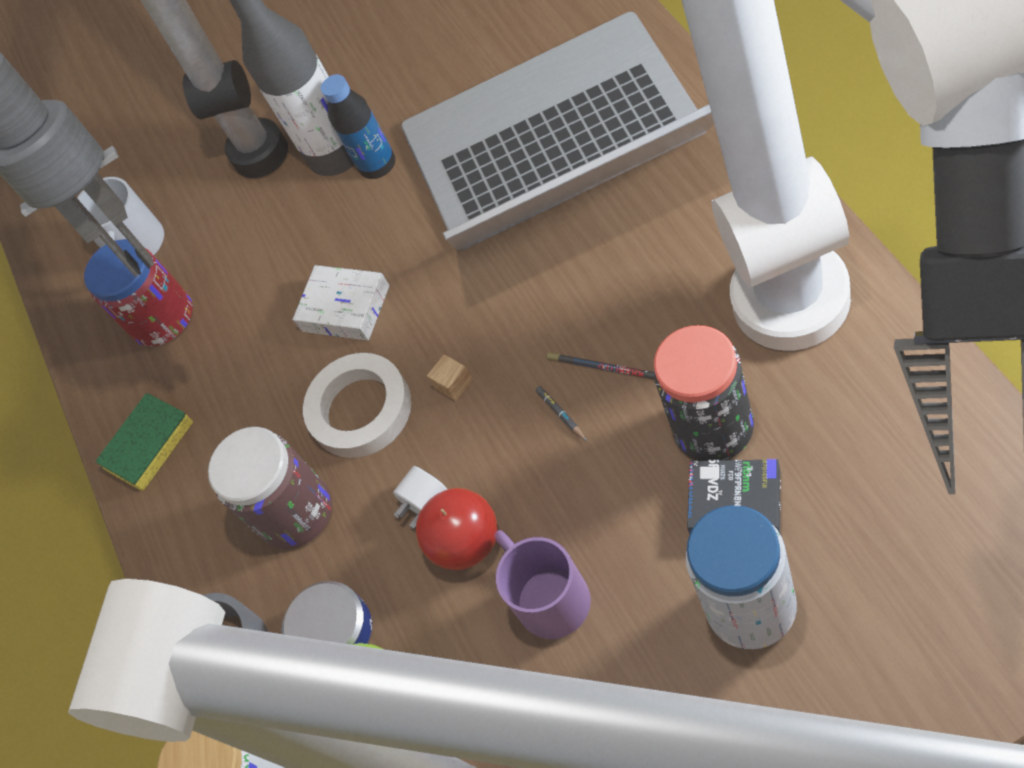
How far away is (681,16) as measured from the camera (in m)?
2.492

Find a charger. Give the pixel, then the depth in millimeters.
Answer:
(416, 492), 1323 millimeters

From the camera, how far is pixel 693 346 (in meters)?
1.199

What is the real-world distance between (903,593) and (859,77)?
1371 mm

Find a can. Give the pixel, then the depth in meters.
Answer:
[328, 614], 1.285 meters

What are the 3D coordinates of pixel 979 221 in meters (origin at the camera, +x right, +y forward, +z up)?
(0.297, 0.833, 0.103)

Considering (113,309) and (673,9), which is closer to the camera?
(113,309)

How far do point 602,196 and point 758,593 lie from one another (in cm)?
56.8

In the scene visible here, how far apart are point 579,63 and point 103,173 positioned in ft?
2.104

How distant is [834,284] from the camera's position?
1314 millimetres

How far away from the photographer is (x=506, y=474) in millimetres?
1348

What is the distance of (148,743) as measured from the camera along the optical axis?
80.95 inches

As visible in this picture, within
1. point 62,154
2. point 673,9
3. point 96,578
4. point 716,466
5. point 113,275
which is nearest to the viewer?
point 62,154

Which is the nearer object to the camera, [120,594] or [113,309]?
[120,594]

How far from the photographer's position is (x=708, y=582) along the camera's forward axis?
1078 mm

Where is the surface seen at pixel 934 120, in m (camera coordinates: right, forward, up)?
(0.265, 0.821, 0.165)

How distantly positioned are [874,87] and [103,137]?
131.4cm

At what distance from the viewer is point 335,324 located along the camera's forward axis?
4.799ft

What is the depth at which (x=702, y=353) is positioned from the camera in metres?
1.193
